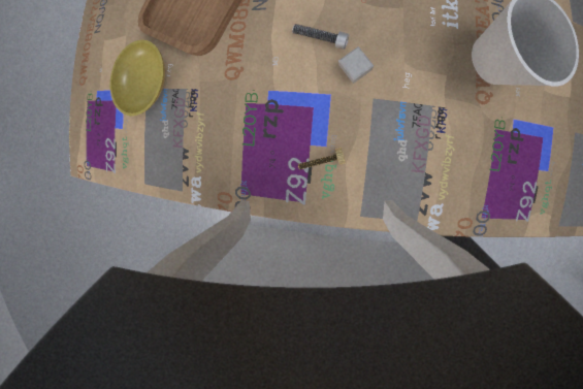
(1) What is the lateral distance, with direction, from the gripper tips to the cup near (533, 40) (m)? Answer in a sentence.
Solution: The TCP must translate sideways to align with the cup near (533, 40), by 0.194 m right.
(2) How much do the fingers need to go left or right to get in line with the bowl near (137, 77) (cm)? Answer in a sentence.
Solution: Compared with the fingertips, the bowl near (137, 77) sits off to the side by 20.3 cm left.
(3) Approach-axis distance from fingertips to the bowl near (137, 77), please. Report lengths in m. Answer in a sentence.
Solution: The fingertips would draw level with the bowl near (137, 77) after a forward move of 0.139 m.
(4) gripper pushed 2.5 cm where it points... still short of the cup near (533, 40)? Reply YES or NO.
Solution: YES
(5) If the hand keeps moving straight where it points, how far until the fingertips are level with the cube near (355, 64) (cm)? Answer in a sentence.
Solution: In the gripper's forward direction, the gap from the tips to the cube near (355, 64) measures 9.2 cm.
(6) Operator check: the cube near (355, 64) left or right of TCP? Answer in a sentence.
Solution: Relative to my fingers, the cube near (355, 64) is on my right.
